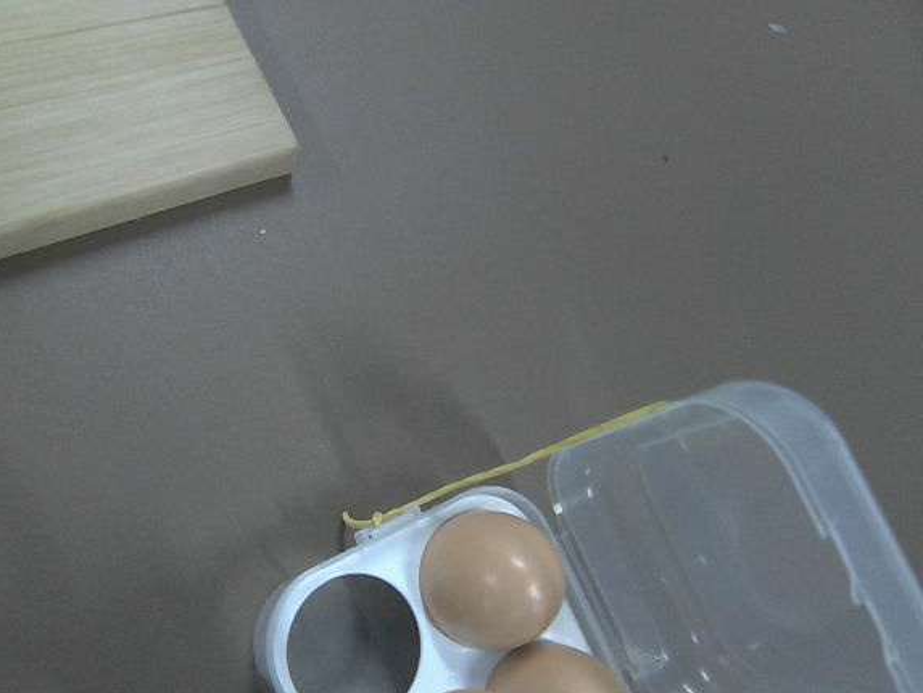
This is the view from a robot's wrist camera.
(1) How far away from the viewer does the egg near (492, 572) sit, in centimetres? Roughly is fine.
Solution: 22 centimetres
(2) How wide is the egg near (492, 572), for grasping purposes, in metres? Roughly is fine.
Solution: 0.04 metres
